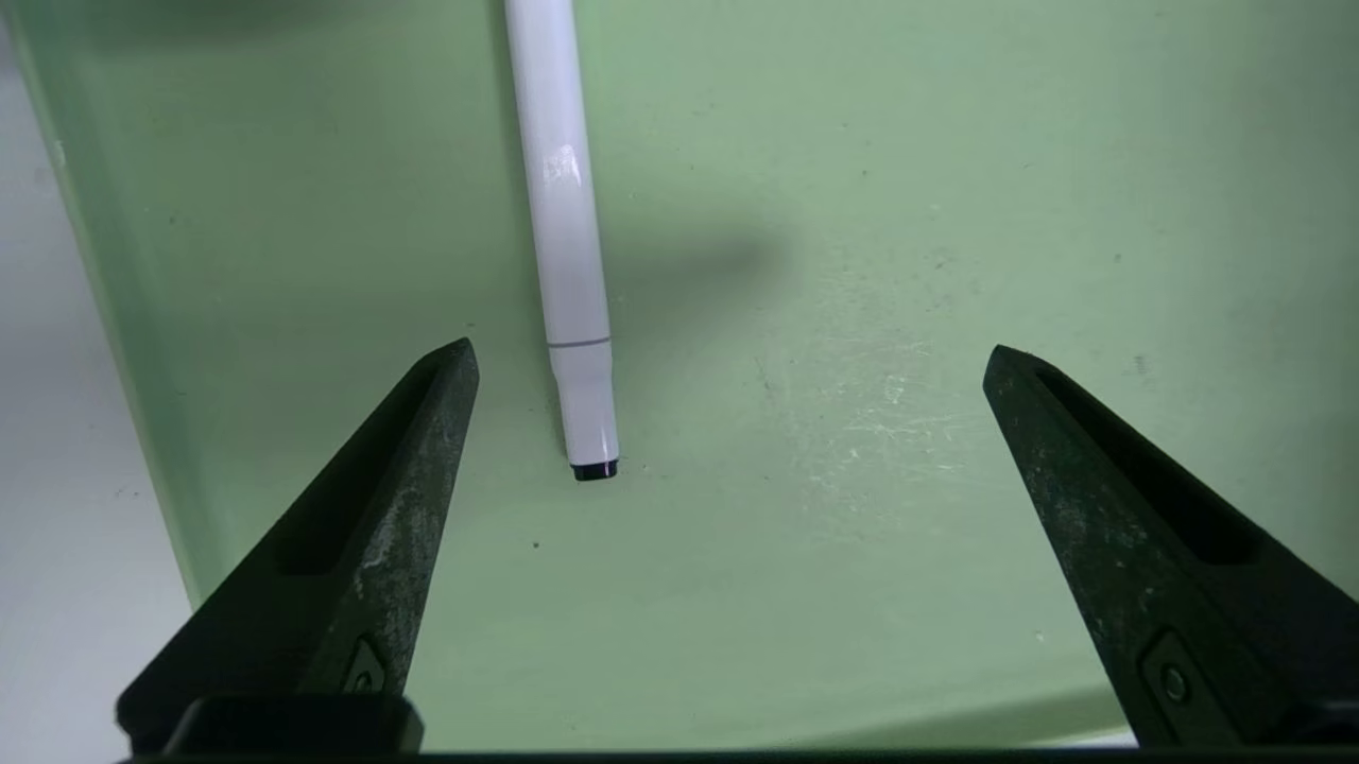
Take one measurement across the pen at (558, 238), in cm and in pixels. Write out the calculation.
Physical span ~ 1.6 cm
Opposite edges: (534, 241), (598, 234)
Span in the image = sqrt((598 - 534)**2 + (241 - 234)**2) = 64 px
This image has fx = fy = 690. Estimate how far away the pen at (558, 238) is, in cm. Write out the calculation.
Distance from the camera = focal length * physical span / span in the image = 690 * 1.6 / 64 = 17.2 cm
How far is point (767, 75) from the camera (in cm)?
17.5
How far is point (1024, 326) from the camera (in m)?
0.20
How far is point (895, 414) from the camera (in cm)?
19.7
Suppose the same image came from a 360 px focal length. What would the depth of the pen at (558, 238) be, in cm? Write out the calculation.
Distance from the camera = focal length * physical span / span in the image = 360 * 1.6 / 64 = 9.0 cm
